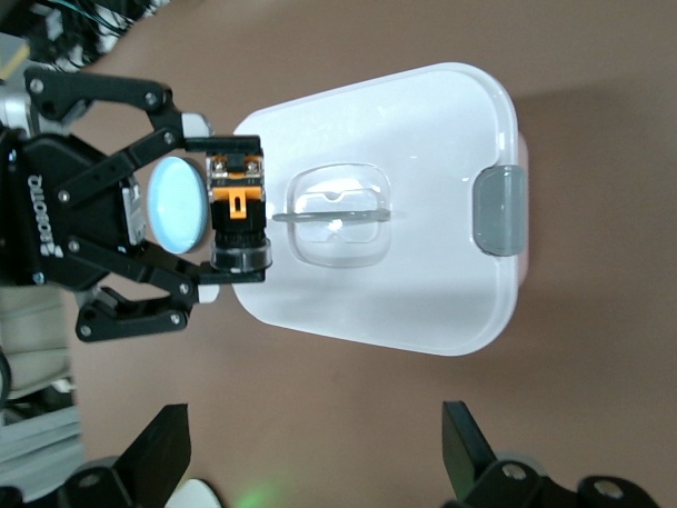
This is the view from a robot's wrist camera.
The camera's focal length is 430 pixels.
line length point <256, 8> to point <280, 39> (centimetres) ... 8.1
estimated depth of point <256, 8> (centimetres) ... 67.6
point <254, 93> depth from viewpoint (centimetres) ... 69.4
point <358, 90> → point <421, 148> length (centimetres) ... 8.4
